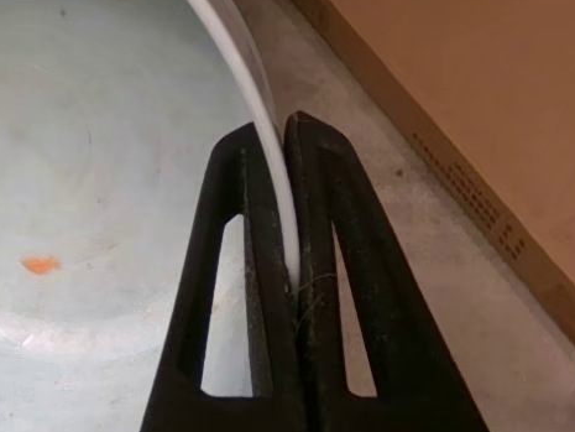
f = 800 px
how much further is the point at (356,26) than the point at (566,426) from the cam
Give it in metres. Roughly is fine.
around 0.14 metres

how much further is the point at (334,52) than the point at (466,349) from the cam
Give it in metres. Roughly is fine.
around 0.18 metres

Is it more than 0.4 metres from the camera to the point at (429,187)?
yes

The point at (529,306) is how far from the camera? Give it in metres. Roughly is fine.
around 0.83 metres

the depth at the point at (486,296)? Give it in metres. Roughly is fine.
around 0.83 metres

How far is the point at (334,52) to the point at (486,296)? Give it in metres. Roughly is fine.
around 0.35 metres

